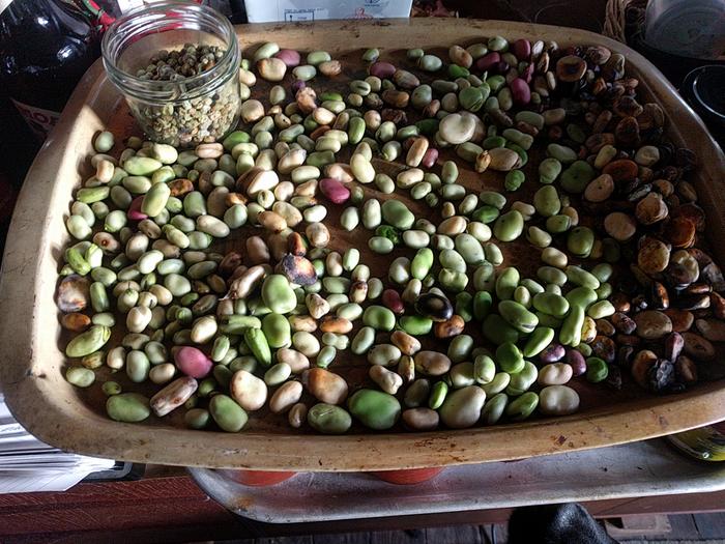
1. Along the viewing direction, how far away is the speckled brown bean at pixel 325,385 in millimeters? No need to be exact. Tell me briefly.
Looks like 448 millimetres.
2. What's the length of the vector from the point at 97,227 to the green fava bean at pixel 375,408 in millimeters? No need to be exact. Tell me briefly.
175 millimetres or so.
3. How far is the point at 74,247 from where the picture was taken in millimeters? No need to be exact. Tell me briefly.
The camera is 481 millimetres from the point at 74,247.
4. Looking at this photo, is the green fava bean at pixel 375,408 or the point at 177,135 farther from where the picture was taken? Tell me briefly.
the point at 177,135
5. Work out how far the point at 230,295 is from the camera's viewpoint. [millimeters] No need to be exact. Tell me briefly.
468 millimetres, roughly.
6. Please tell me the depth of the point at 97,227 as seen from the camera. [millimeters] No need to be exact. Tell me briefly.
500 millimetres or so.
